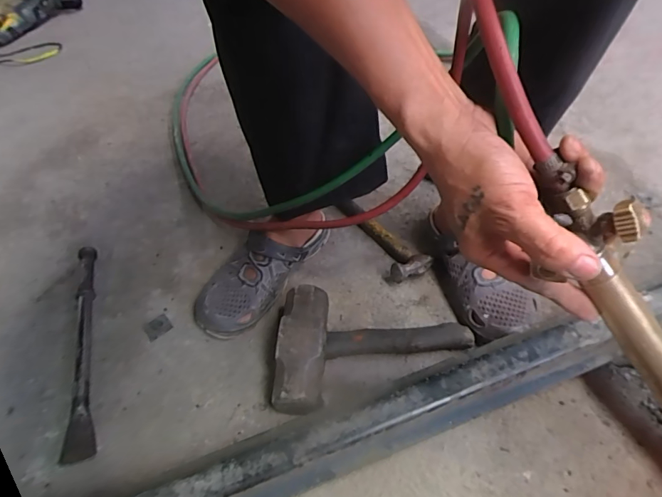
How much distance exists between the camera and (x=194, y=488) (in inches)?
15.26

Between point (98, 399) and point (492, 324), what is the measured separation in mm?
524

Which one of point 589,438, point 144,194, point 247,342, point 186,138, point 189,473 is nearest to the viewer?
point 189,473

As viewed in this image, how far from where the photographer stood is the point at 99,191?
0.831 metres

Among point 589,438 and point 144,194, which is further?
point 144,194

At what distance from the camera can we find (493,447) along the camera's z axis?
1.536 ft

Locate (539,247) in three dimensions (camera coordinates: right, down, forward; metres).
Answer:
(0.121, -0.001, 0.237)

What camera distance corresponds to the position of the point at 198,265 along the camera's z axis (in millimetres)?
676

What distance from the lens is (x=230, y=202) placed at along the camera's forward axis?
78.3 cm

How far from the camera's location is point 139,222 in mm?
756

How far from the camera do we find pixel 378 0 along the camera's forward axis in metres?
0.246

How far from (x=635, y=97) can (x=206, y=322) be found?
0.885 metres

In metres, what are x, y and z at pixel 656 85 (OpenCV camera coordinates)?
(0.631, -0.317, 0.795)

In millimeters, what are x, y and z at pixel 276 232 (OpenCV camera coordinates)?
(-79, -23, 594)

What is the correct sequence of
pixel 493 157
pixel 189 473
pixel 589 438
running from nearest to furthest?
1. pixel 493 157
2. pixel 189 473
3. pixel 589 438

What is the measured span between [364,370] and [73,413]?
1.237ft

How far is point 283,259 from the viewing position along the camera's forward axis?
1.971ft

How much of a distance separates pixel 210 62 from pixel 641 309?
1162 millimetres

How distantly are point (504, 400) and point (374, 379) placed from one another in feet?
0.508

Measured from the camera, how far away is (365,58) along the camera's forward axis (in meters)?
0.251

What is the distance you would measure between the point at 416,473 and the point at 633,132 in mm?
721

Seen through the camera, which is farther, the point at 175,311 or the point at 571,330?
the point at 175,311
